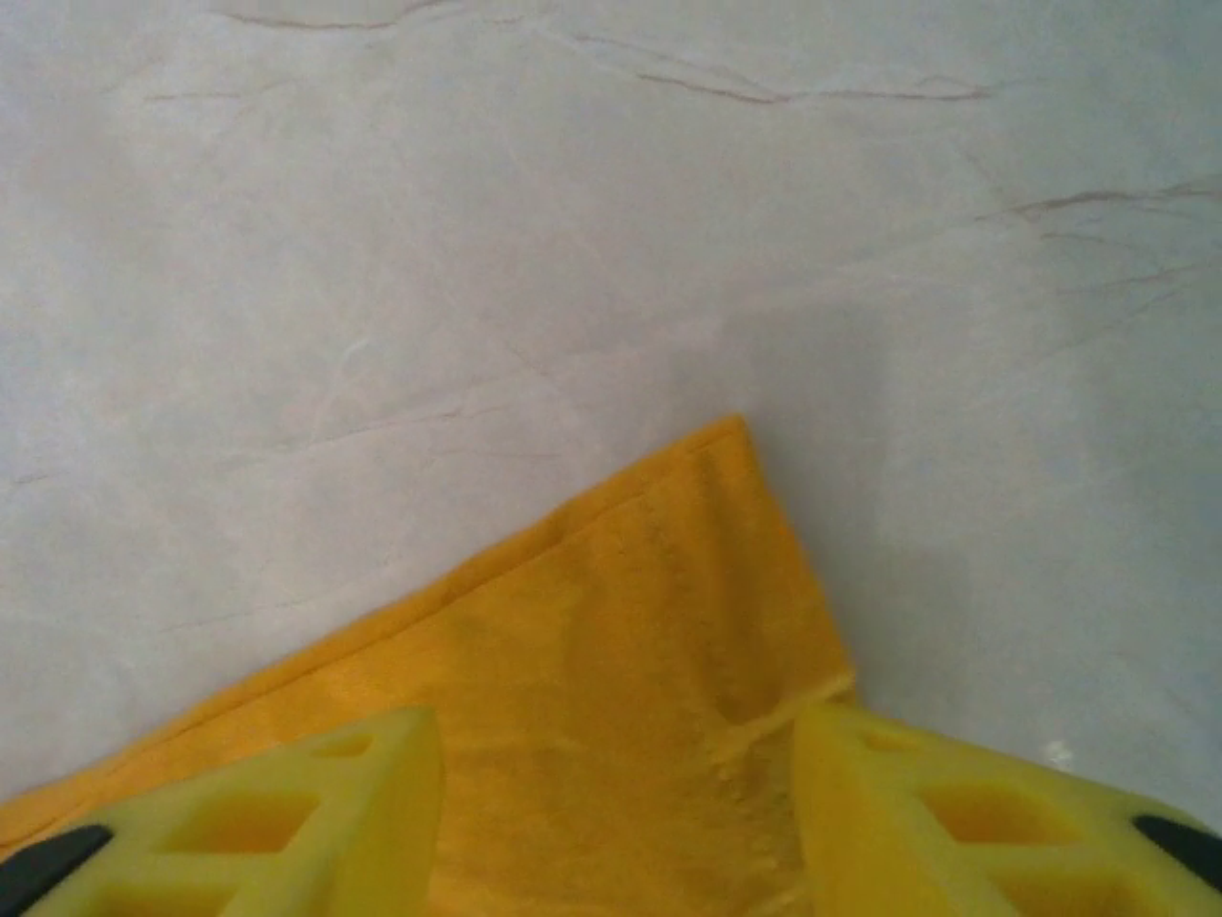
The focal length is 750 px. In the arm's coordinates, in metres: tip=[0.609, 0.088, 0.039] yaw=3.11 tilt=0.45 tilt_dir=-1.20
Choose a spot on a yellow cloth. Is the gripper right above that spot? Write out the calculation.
Yellow cloth: pixel (613, 663)
Where the gripper would land: (634, 699)
Error right in the image ≈ -0.002 m
Error up in the image ≈ 0.005 m
Image right, in the arm's axes = (cos(yaw), sin(yaw)) = (cos(3.11), sin(3.11)) = (-1.000, 0.032)
Image up, in the arm's axes = (-sin(yaw), cos(yaw)) = (-0.032, -1.000)
Move = error right × image right + error up × image up = -0.002 × (-1.000, 0.032) + 0.005 × (-0.032, -1.000) = (0.002, -0.005) m
Target = tip + move = (0.609, 0.088) + (0.002, -0.005) = (0.611, 0.083) m
Length of the move = √(0.002² + (-0.005)²) = 0.005 m
Lined up (within 0.02 m)? 0.005 < 0.02, so yes
